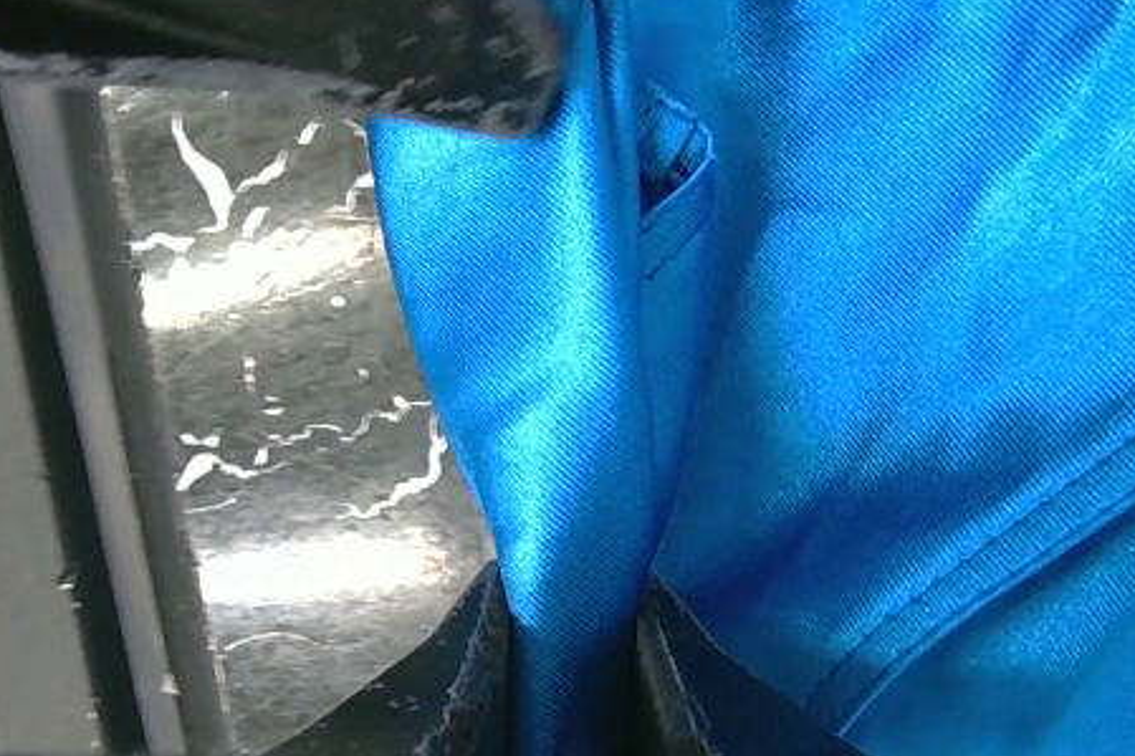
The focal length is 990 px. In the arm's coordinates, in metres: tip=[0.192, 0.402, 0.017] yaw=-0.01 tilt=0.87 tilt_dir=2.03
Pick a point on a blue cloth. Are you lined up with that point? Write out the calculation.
Blue cloth: pixel (926, 256)
Spot straight below the gripper: (595, 582)
Offset right in the picture ≈ 0.049 m
Offset up in the picture ≈ 0.047 m
Picture right, in the arm's axes = (cos(yaw), sin(yaw)) = (cos(-0.01), sin(-0.01)) = (1.000, -0.010)
Picture up, in the arm's axes = (-sin(yaw), cos(yaw)) = (0.010, 1.000)
Move = offset right × picture right + offset up × picture up = 0.049 × (1.000, -0.010) + 0.047 × (0.010, 1.000) = (0.049, 0.047) m
Target = tip + move = (0.192, 0.402) + (0.049, 0.047) = (0.241, 0.449) m
Length of the move = √(0.049² + 0.047²) = 0.068 m
Lined up (within 0.02 m)? 0.068 ≥ 0.02, so no
